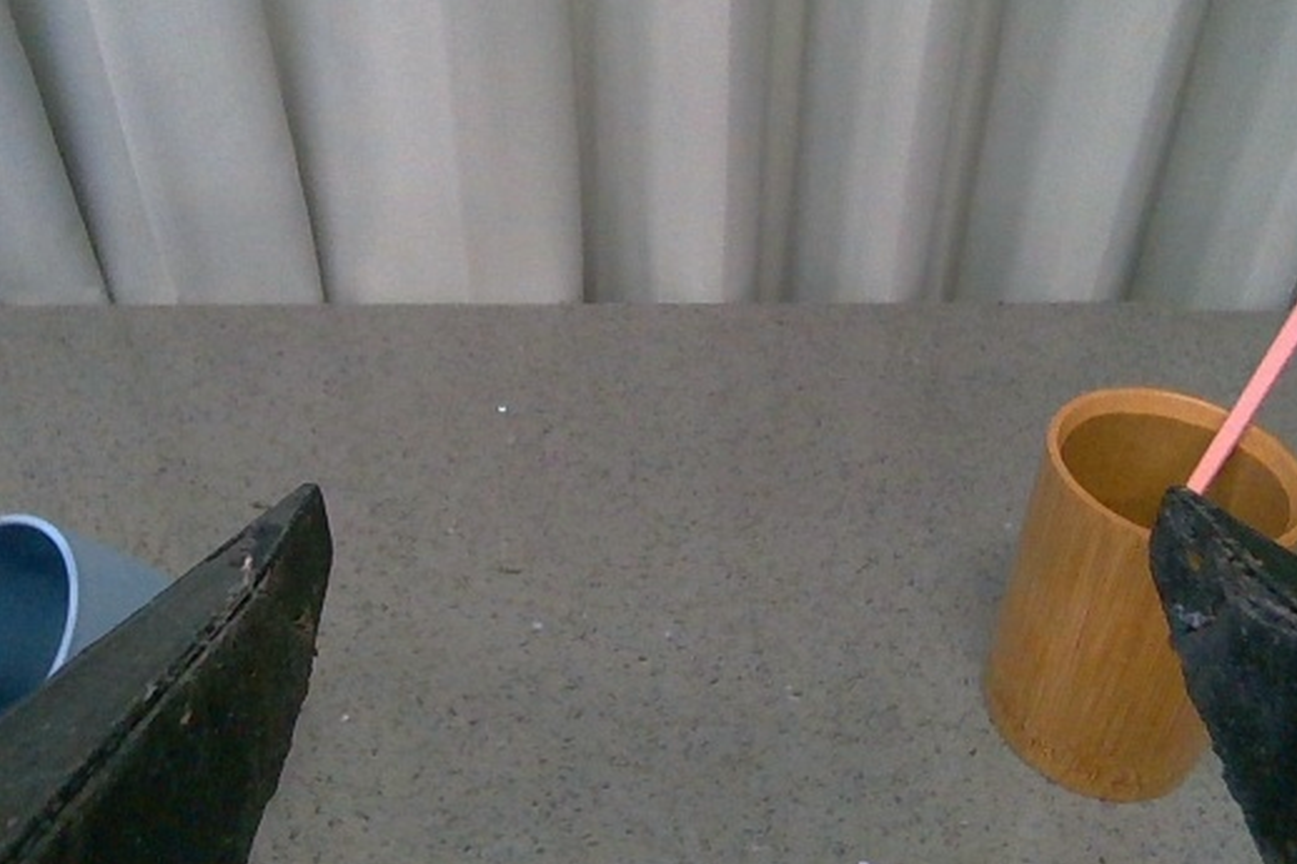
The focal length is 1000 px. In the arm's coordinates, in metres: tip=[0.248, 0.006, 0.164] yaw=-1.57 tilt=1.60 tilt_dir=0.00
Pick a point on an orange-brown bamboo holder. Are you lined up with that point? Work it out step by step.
Orange-brown bamboo holder: at (1085, 694)
Where the gripper would land, going straight down: below the picture
Error right in the picture ≈ 0.138 m
Error up in the picture ≈ 0.157 m
Picture right, in the arm's axes = (cos(yaw), sin(yaw)) = (cos(-1.57), sin(-1.57)) = (0.001, -1.000)
Picture up, in the arm's axes = (-sin(yaw), cos(yaw)) = (1.000, 0.001)
Move = error right * picture right + error up * picture up = 0.138 * (0.001, -1.000) + 0.157 * (1.000, 0.001) = (0.157, -0.138) m
New position = tip + move = (0.248, 0.006) + (0.157, -0.138) = (0.405, -0.132) m
Distance to move = sqrt(0.157^2 + (-0.138)^2) = 0.209 m
Lined up (within 0.02 m)? 0.209 >= 0.02, so no
